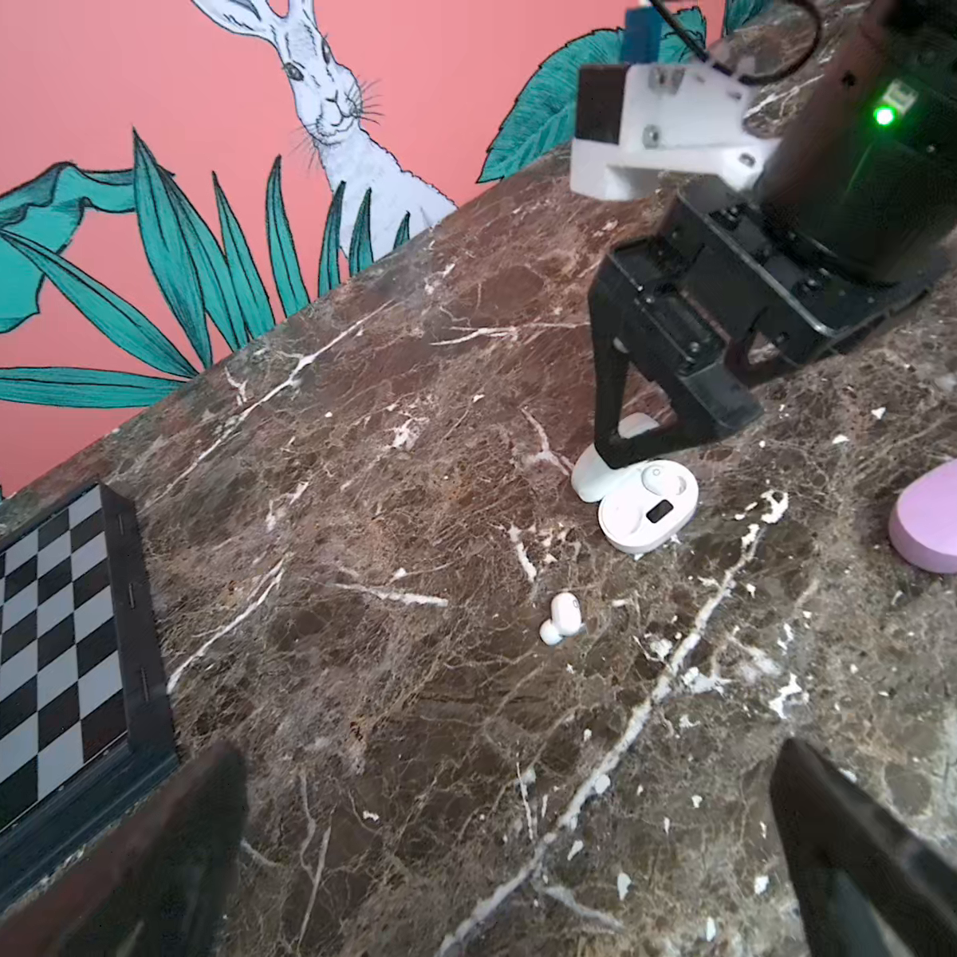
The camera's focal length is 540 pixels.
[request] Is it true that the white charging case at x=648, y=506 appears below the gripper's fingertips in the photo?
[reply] no
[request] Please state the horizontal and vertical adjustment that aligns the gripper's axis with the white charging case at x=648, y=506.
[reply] 8.6 centimeters to the right, then 7.0 centimeters down
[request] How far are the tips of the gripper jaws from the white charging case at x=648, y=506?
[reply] 22.8 centimeters
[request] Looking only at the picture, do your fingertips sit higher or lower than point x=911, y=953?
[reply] higher
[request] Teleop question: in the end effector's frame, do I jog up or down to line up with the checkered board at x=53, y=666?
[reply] down
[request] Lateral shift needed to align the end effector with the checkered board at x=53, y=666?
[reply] 28.5 centimeters to the left
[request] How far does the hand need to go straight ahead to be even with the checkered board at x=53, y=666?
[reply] 19.5 centimeters
